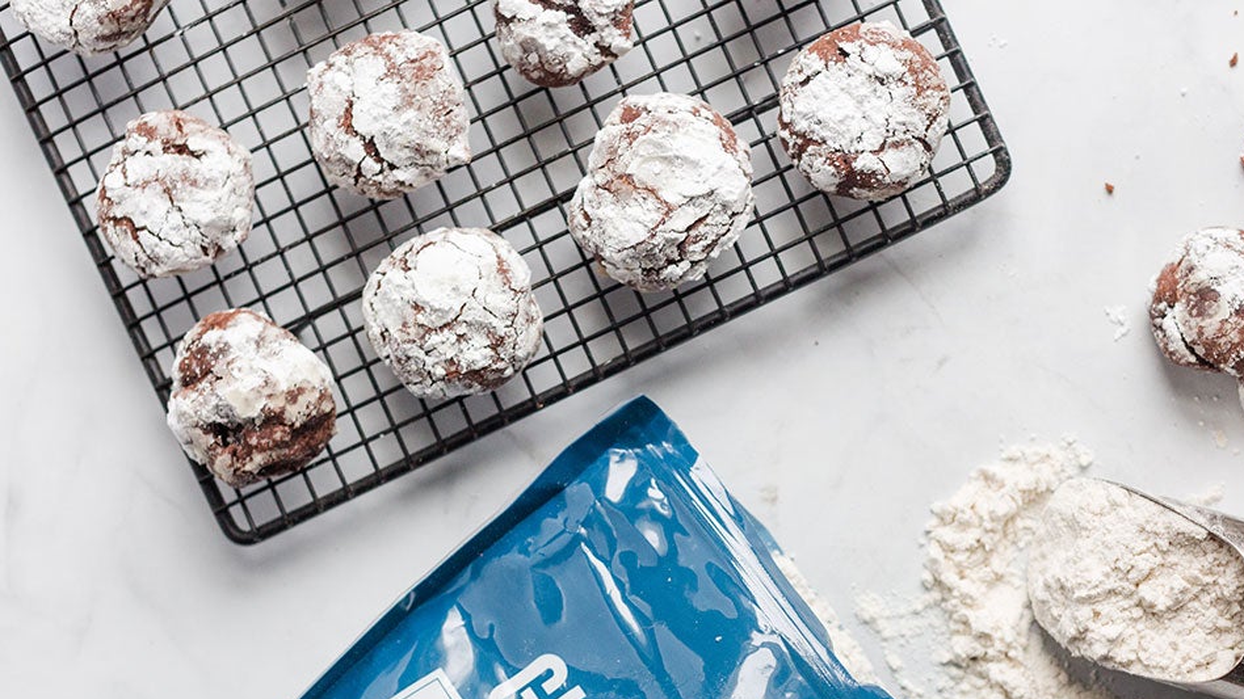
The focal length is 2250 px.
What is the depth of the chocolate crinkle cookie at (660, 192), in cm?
59.4
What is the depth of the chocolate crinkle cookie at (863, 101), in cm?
60.1
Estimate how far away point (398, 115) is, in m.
0.598
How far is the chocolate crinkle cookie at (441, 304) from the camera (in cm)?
59.6
